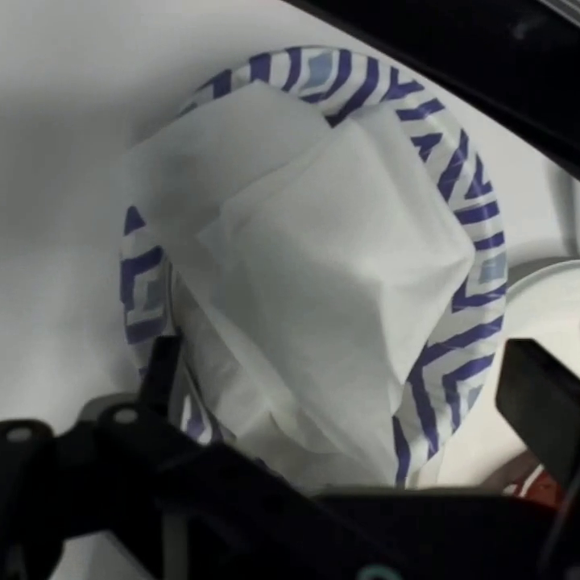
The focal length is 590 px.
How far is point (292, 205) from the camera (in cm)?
18.0
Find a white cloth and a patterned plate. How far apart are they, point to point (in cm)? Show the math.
White cloth: at (316, 244), depth: about 18.5 cm
Patterned plate: at (338, 79), depth: about 18.8 cm
Gap in the image plane: about 5.3 cm
Depth gap = 18.8 - 18.5 = 0.3 cm
Straight-line distance = sqrt(gap in the image plane^2 + depth gap^2) = sqrt(5.3^2 + 0.3^2) = 5.3 cm
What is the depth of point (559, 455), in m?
0.133
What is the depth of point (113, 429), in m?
0.111
